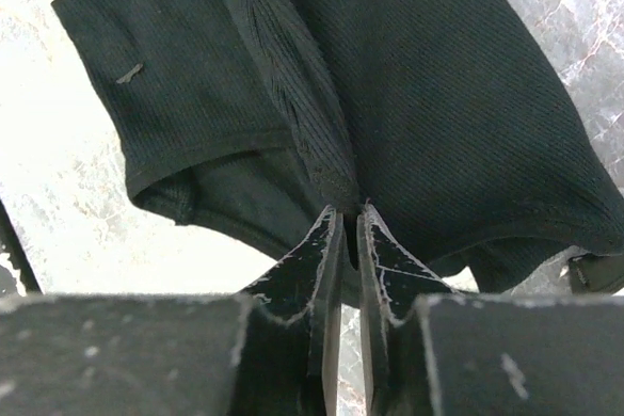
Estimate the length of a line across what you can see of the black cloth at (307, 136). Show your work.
True size ≈ 15.6 cm
Endpoints: (175, 219), (511, 11)
Size in the image = sqrt((511 - 175)^2 + (219 - 11)^2) = 395 px
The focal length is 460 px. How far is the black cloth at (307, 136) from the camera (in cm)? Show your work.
Distance = focal length * true size / size in the image = 460 * 15.6 / 395 = 18.2 cm
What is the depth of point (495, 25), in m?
0.170
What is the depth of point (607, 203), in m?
0.161
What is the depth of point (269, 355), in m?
0.048
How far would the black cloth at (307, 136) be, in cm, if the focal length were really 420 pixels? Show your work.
Distance = focal length * true size / size in the image = 420 * 15.6 / 395 = 16.6 cm
